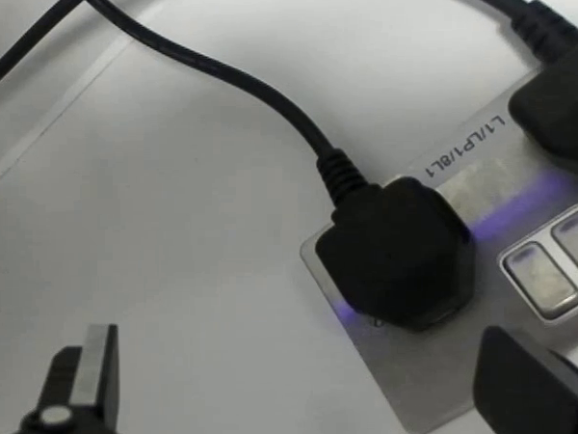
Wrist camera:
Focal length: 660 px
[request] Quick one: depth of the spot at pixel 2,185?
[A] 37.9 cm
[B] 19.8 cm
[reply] [A]
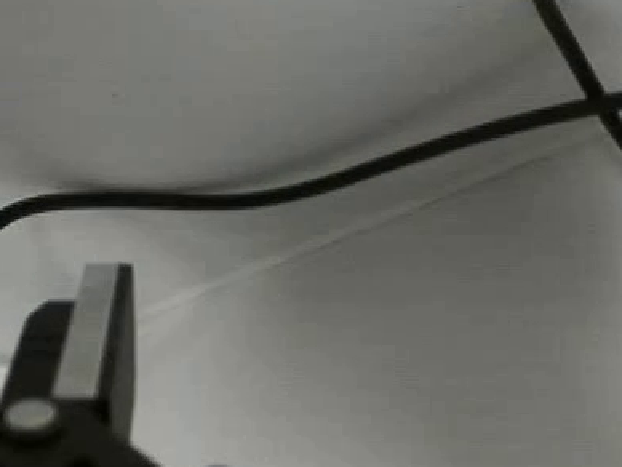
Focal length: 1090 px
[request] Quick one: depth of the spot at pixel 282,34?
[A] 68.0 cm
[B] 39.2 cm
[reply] [B]
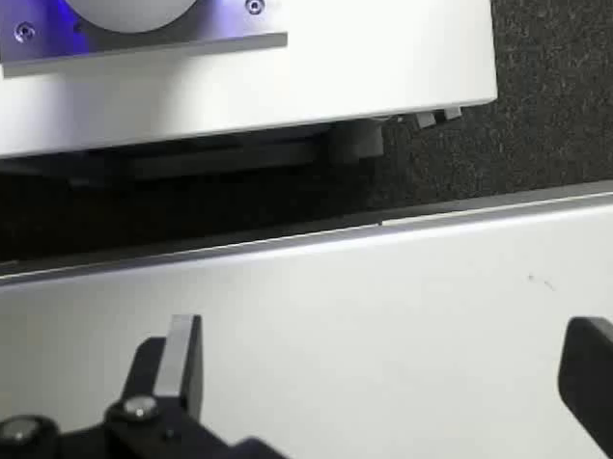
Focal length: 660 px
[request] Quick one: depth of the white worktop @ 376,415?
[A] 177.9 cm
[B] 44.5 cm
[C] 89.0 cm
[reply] [B]
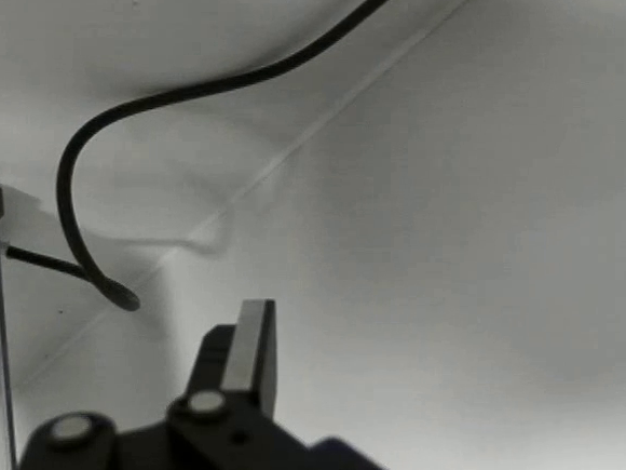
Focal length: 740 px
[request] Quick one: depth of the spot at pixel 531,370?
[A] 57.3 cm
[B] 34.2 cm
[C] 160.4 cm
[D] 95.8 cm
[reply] [B]
